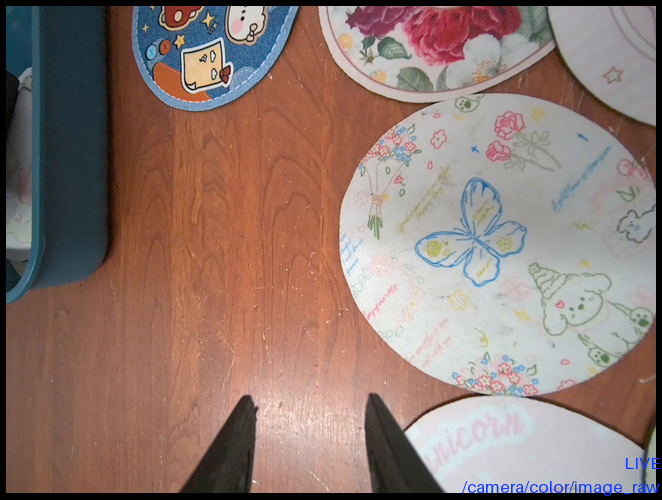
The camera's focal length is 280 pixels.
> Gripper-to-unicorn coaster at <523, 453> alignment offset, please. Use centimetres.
12.6 right, then 8.9 down
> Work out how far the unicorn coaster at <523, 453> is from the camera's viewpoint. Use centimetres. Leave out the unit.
17.0
